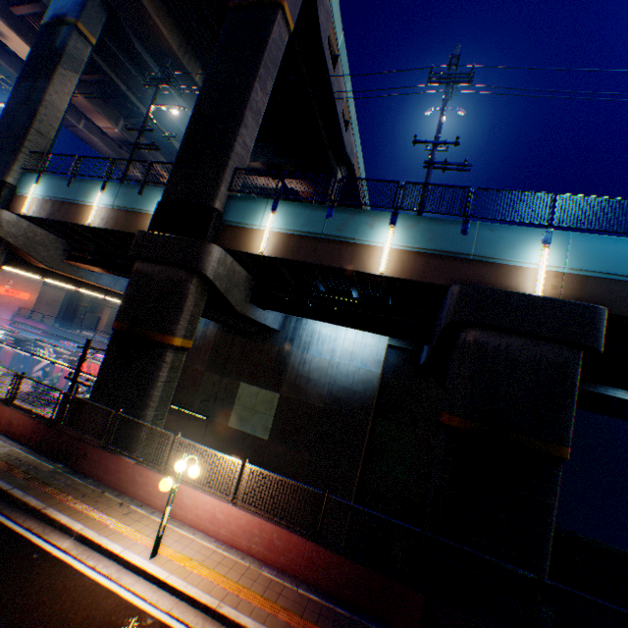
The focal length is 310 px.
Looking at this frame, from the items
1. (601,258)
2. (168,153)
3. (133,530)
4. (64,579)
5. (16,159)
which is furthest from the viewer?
(168,153)

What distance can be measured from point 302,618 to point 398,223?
11947mm

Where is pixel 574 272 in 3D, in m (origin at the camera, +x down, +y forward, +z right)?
(-1.35, 10.18, 8.45)

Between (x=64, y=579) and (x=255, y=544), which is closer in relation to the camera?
(x=64, y=579)

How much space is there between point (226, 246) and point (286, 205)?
125 inches

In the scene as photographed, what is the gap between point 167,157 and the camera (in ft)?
124

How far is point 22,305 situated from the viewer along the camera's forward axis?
46.2m

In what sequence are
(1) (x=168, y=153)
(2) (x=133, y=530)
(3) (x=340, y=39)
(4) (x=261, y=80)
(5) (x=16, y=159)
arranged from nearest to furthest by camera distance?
(2) (x=133, y=530) < (4) (x=261, y=80) < (5) (x=16, y=159) < (3) (x=340, y=39) < (1) (x=168, y=153)

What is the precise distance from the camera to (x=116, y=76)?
25.7 metres

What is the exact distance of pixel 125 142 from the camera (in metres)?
34.0

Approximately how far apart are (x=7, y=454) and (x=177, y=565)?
300 inches

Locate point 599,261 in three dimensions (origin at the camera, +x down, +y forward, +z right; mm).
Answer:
(-1680, 10047, 9121)

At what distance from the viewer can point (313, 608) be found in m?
7.40

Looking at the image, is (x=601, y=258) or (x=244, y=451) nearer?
(x=601, y=258)

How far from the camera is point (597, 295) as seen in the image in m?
9.89

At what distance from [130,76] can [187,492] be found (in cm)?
3010

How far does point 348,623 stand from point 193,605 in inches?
139

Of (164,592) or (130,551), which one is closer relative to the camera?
(164,592)

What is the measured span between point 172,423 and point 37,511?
14554 mm

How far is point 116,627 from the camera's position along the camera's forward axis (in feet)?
19.6

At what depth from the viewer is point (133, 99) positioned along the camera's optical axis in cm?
2931

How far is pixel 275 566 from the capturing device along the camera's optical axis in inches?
331

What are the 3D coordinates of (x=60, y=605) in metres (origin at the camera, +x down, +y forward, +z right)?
(5.66, 6.09, -4.92)
